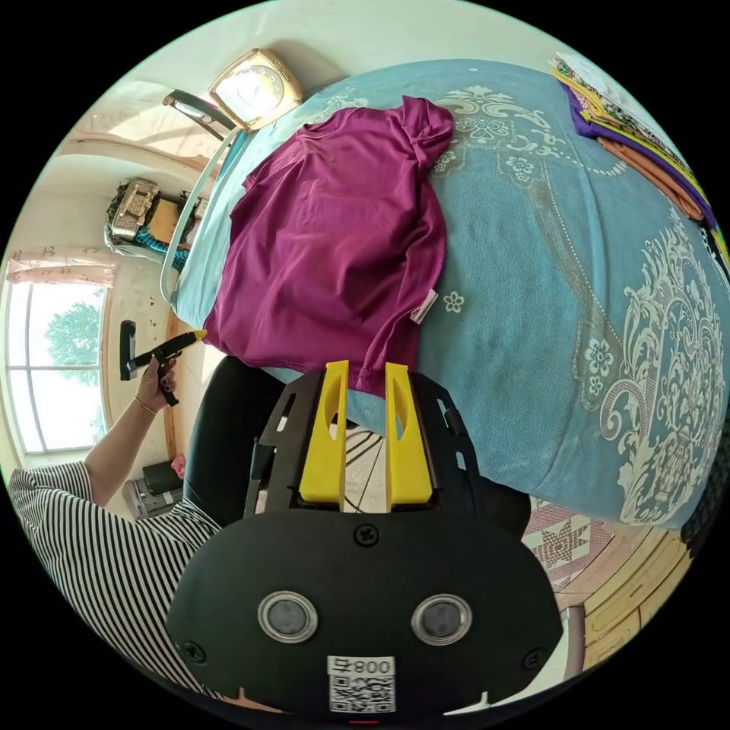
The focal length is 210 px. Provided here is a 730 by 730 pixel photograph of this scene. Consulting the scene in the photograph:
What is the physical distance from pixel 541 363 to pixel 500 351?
3.9cm

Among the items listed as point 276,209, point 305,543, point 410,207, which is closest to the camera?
point 305,543

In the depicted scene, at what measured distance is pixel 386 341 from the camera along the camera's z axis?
0.610 feet

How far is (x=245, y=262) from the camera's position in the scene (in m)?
0.33

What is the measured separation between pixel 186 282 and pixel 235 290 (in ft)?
1.49

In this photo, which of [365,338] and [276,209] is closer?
[365,338]

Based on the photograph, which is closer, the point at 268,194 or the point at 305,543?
the point at 305,543

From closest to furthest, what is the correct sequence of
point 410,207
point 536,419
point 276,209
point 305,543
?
point 305,543 < point 536,419 < point 410,207 < point 276,209

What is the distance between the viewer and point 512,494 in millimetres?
161

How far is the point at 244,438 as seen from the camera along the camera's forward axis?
12.55 inches

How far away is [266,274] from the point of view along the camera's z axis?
30.7cm

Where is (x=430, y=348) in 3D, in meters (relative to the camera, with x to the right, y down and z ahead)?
(0.060, -0.021, 0.193)

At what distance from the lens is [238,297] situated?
13.29 inches

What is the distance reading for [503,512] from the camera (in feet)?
0.53

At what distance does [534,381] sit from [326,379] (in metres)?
0.17

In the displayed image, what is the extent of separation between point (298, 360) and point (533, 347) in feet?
0.83

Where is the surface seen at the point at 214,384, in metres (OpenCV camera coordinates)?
(-0.288, 0.024, 0.343)

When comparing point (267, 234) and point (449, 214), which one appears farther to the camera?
point (267, 234)

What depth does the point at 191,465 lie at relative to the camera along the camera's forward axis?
0.30 meters

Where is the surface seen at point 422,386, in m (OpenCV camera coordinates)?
(0.027, 0.007, 0.100)

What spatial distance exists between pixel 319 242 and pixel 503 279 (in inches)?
9.21

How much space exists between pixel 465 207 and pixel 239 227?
446 millimetres

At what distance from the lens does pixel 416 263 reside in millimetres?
193
